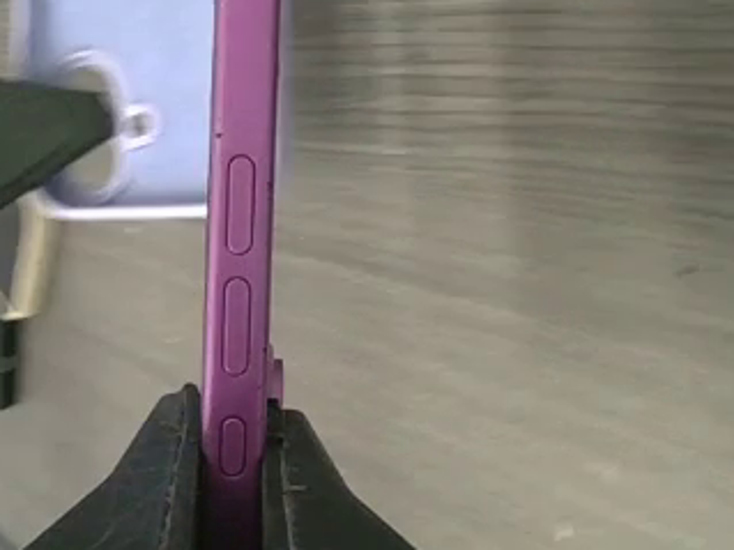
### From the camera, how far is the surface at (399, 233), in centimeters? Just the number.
27.5

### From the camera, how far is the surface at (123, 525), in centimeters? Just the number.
9.2

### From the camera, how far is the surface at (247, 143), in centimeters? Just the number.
12.1

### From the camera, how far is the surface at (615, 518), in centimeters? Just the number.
23.9

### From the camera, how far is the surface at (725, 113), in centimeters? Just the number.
20.2

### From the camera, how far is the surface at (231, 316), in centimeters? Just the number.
12.0

